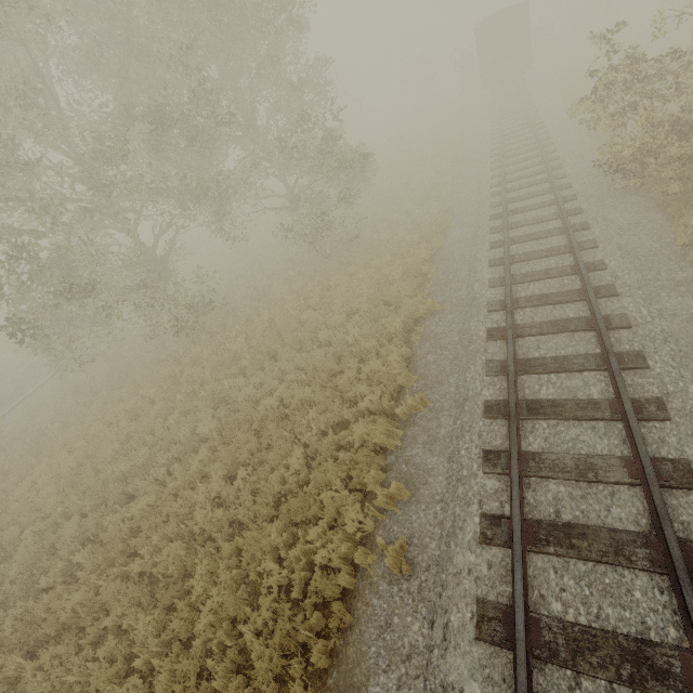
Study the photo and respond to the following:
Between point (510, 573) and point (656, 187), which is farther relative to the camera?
point (656, 187)

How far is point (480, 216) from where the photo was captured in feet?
40.9

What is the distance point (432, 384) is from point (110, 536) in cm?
799

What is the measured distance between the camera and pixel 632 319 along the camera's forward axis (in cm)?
648

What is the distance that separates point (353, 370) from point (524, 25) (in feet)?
94.5

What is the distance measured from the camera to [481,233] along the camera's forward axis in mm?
11398

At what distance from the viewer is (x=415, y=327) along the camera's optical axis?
926 centimetres

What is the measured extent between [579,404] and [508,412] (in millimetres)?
1061

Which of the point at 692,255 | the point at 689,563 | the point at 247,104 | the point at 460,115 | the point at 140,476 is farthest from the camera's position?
the point at 460,115

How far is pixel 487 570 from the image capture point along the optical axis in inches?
174

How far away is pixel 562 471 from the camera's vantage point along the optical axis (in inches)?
194

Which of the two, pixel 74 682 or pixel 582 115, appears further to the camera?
pixel 582 115

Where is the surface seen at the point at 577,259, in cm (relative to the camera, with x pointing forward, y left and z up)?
(807, -538, 203)

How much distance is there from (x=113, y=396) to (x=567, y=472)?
1481 cm

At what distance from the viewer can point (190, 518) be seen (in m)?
7.52

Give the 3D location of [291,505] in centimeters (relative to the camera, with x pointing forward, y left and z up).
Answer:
(634, 100, -290)

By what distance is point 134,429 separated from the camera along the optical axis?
10555 millimetres

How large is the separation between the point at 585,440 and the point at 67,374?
72.5 ft

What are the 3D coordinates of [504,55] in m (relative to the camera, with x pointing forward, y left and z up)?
(24.39, -11.09, 20.47)

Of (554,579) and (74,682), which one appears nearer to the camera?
(554,579)

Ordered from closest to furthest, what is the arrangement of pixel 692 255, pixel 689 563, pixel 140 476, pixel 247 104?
pixel 689 563 → pixel 692 255 → pixel 140 476 → pixel 247 104

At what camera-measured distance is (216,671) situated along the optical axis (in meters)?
5.30

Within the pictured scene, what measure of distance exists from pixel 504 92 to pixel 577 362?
102 feet
